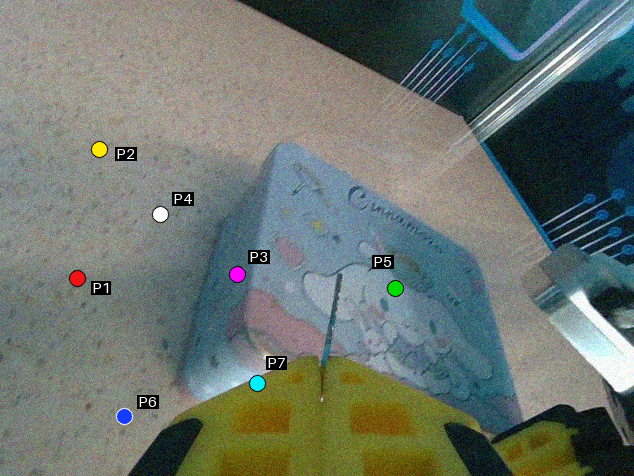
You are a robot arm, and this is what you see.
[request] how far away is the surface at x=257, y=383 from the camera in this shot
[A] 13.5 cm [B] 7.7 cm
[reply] B
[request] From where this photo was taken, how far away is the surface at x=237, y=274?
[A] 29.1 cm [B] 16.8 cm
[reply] B
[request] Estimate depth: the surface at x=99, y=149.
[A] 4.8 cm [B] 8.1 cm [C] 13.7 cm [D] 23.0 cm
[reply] D
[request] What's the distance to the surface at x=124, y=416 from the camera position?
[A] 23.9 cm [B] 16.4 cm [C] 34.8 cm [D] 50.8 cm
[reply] B
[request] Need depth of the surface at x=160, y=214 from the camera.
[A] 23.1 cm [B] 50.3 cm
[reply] A
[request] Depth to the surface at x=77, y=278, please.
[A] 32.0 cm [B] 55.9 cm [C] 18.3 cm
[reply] C
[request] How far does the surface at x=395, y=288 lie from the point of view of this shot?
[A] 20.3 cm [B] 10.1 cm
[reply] A
